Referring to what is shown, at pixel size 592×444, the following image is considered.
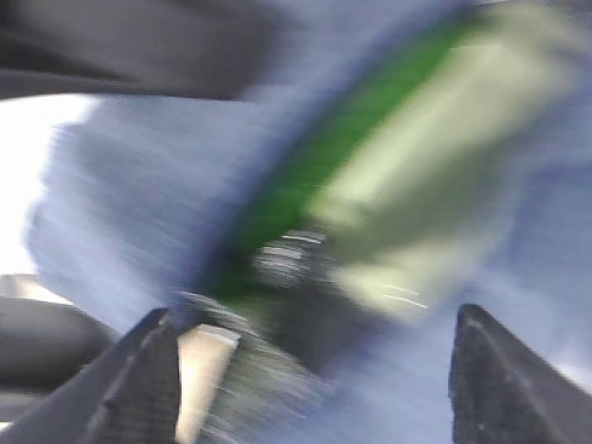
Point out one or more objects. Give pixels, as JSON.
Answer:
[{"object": "dark green cucumber", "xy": [306, 166]}]

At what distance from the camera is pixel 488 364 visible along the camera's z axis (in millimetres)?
95

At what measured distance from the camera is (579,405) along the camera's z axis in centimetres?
8.1

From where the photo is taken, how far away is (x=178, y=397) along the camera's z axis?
12.0 centimetres

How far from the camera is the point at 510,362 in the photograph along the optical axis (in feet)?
0.302

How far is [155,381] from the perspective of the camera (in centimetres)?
10.4

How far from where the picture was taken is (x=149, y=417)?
0.334 feet

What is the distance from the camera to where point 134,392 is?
9.5cm

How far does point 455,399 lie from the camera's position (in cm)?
11.2
